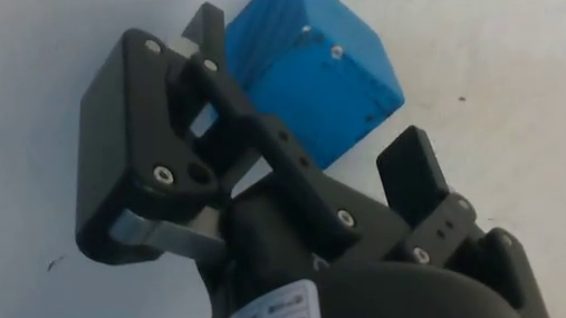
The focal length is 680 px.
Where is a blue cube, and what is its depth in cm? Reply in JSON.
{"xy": [310, 65], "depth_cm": 22.0}
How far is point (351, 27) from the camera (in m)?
0.24
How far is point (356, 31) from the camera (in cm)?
24.7
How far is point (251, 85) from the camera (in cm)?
22.5
